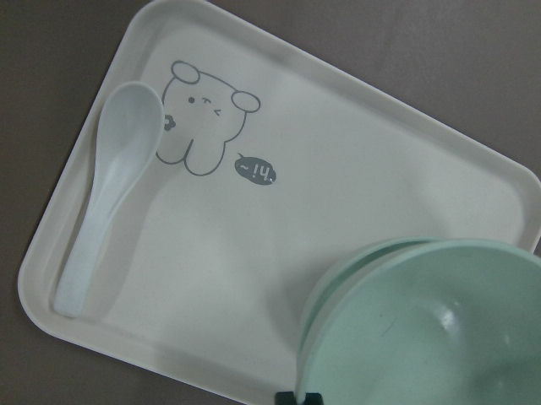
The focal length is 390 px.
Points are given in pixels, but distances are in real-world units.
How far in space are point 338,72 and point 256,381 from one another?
0.690ft

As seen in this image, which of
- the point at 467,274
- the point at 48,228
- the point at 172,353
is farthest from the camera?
the point at 172,353

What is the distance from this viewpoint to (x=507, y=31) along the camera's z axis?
27.6 cm

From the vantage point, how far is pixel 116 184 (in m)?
0.231

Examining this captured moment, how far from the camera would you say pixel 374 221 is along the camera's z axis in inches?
10.61

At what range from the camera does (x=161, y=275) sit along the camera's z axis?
25.1 cm

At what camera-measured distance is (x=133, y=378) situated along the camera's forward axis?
0.830 feet

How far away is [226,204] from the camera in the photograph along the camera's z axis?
25.4 centimetres

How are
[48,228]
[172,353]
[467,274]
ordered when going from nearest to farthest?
[467,274] < [48,228] < [172,353]

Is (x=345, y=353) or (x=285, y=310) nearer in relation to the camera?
(x=345, y=353)

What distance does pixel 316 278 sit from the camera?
10.48 inches

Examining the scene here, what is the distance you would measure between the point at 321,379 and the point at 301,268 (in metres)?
0.086

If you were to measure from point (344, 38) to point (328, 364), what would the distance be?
0.200 metres

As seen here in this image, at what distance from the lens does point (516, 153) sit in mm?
284

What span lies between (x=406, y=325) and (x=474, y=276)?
1.64 inches

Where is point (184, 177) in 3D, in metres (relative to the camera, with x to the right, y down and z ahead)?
(-0.055, -0.017, 0.249)

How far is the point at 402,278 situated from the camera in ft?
0.636

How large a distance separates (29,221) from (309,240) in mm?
175

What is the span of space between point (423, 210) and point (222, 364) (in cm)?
17.2

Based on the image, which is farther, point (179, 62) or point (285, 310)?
point (285, 310)

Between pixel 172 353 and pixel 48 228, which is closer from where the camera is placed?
pixel 48 228

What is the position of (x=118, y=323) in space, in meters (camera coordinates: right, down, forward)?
(-0.096, 0.075, 0.249)

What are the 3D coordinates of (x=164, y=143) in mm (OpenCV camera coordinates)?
(-66, -38, 245)
